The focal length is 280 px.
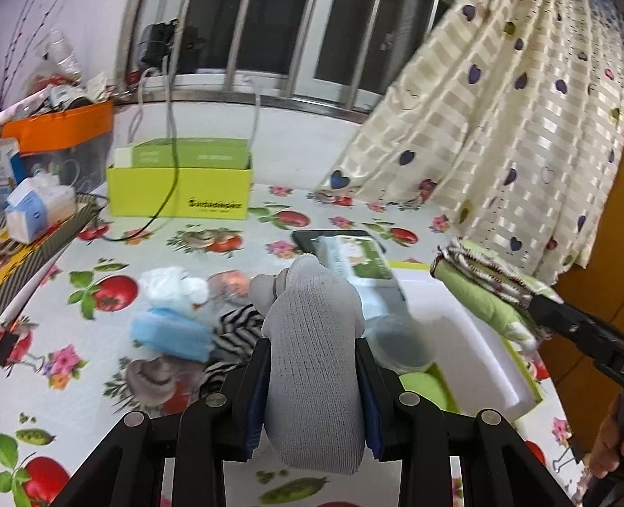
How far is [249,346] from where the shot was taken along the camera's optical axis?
0.789 ft

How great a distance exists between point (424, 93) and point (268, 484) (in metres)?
0.72

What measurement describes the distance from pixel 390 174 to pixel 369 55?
13.40 inches

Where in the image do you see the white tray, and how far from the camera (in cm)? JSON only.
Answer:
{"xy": [482, 333], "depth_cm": 35.1}

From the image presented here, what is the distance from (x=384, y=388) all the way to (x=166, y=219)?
475mm

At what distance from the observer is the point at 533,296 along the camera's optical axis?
0.478 feet

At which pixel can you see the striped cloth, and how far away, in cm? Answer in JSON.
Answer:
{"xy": [231, 333], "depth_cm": 24.1}

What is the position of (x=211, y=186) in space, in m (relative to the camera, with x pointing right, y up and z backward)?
(-0.169, 0.116, -0.443)

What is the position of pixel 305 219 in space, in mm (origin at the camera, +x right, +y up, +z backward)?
(-13, 68, -549)

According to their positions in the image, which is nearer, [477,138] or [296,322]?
[296,322]

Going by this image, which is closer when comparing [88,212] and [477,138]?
[88,212]

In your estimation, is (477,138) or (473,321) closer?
(473,321)

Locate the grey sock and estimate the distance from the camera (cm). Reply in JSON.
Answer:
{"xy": [311, 362], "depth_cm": 8.2}

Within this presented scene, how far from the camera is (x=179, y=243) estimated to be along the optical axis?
1.297 ft

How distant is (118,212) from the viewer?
421mm

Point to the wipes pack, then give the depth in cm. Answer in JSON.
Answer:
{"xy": [356, 265], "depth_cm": 32.0}

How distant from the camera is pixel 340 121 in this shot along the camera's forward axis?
23.12 inches

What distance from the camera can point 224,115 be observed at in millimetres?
549

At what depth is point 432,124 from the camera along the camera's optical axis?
525 mm

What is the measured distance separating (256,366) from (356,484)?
17.9 cm

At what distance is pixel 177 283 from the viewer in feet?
0.83
